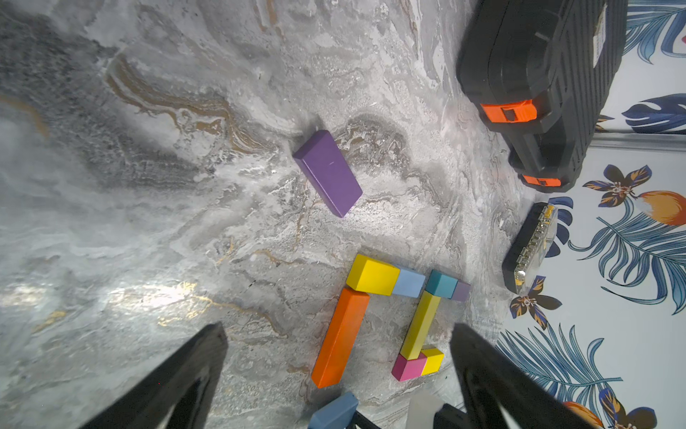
how far left right up down to get on the light blue block at x=334, y=414
Measure in m. No need to be exact. Return JSON. Count right and down as positive.
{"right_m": 0.00, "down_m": 0.20}

Give me the side offset to the yellow block at x=372, y=277, measured from the fingertips. Measure in m. No need to be exact. Return JSON. Count right as positive.
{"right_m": 0.03}

Is the black case at x=527, y=47 located on the left relative to the gripper in this image? Return JSON.
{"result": false}

